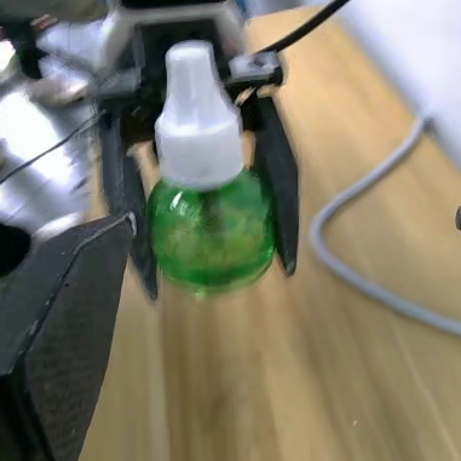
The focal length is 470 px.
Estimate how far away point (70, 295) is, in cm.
7.0
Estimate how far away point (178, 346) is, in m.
0.272
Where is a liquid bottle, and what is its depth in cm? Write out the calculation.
Location: (207, 206)
Opposite edges: (189, 41), (218, 291)
Span in pixels = √((218 − 189)² + (291 − 41)²) = 252 px
Actual span ≈ 8.0 cm
Distance = focal length × actual span / span in pixels = 470 × 8.0 / 252 = 14.9 cm
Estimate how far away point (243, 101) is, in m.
0.189
